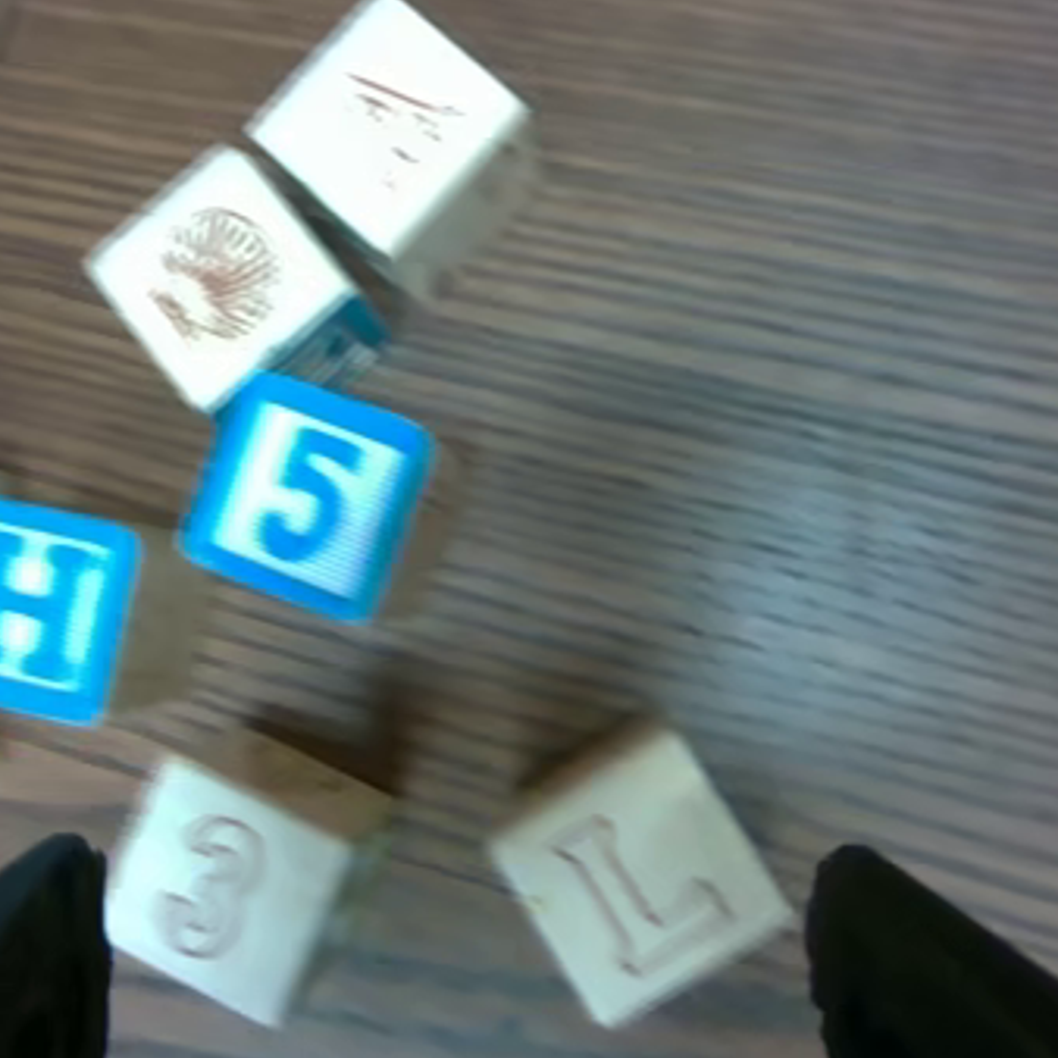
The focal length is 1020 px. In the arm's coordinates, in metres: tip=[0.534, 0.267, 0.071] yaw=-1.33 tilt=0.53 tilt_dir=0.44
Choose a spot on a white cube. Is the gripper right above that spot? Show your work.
White cube: at (627, 859)
Spot straight below the gripper: (521, 802)
Error right in the image ≈ 0.014 m
Error up in the image ≈ -0.006 m
Image right, in the arm's axes = (cos(yaw), sin(yaw)) = (cos(-1.33), sin(-1.33)) = (0.238, -0.971)
Image up, in the arm's axes = (-sin(yaw), cos(yaw)) = (0.971, 0.238)
Move = error right × image right + error up × image up = 0.014 × (0.238, -0.971) + (-0.006) × (0.971, 0.238) = (-0.002, -0.015) m
Target = tip + move = (0.534, 0.267) + (-0.002, -0.015) = (0.532, 0.252) m
Length of the move = √((-0.002)² + (-0.015)²) = 0.015 m
Lined up (within 0.02 m)? 0.015 < 0.02, so yes
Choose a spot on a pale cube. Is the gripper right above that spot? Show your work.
Pale cube: at (399, 129)
Spot straight below the gripper: (521, 802)
Error right in the image ≈ -0.018 m
Error up in the image ≈ 0.097 m
Image right, in the arm's axes = (cos(yaw), sin(yaw)) = (cos(-1.33), sin(-1.33)) = (0.238, -0.971)
Image up, in the arm's axes = (-sin(yaw), cos(yaw)) = (0.971, 0.238)
Move = error right × image right + error up × image up = -0.018 × (0.238, -0.971) + 0.097 × (0.971, 0.238) = (0.090, 0.041) m
Target = tip + move = (0.534, 0.267) + (0.090, 0.041) = (0.624, 0.308) m
Length of the move = √(0.090² + 0.041²) = 0.099 m
Lined up (within 0.02 m)? 0.099 ≥ 0.02, so no
